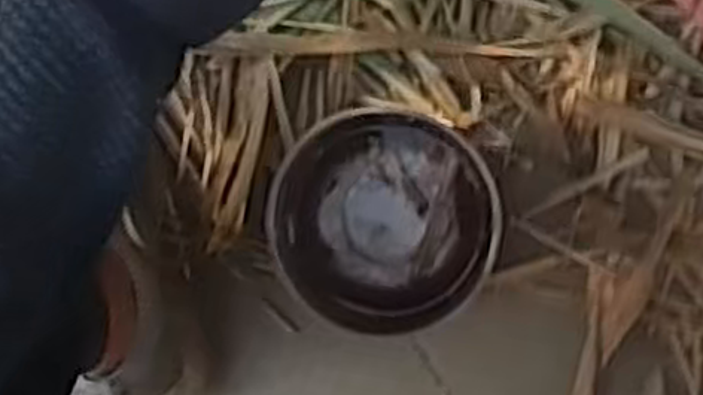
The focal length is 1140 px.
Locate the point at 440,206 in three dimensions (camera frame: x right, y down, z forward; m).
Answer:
(0.065, 0.007, 0.836)

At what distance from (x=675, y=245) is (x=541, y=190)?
0.345 feet

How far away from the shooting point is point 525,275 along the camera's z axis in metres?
0.86

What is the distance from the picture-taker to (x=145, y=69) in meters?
0.32

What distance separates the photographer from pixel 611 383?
850 mm

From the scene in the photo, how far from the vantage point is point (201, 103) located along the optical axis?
855 mm

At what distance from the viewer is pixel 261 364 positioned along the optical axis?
2.924ft

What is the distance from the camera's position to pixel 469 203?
832mm

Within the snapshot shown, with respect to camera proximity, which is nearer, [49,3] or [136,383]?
[49,3]

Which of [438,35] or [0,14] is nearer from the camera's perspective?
[0,14]

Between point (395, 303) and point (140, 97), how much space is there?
1.818ft

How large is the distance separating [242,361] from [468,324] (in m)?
0.18

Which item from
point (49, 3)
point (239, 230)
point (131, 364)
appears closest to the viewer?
point (49, 3)

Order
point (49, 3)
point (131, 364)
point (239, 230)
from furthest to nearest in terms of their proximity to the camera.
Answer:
point (239, 230) → point (131, 364) → point (49, 3)

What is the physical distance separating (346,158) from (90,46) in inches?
21.42

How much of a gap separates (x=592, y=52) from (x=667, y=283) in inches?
6.97

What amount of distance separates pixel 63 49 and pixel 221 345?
61.3 centimetres

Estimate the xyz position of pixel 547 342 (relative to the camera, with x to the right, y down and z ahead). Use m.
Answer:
(0.148, 0.109, 0.861)

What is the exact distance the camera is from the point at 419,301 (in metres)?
0.86

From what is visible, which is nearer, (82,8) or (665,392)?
(82,8)

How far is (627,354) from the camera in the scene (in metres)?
0.84

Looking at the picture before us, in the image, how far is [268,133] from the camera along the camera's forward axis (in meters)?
0.85

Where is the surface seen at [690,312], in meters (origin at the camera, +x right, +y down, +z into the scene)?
(0.248, 0.084, 0.834)
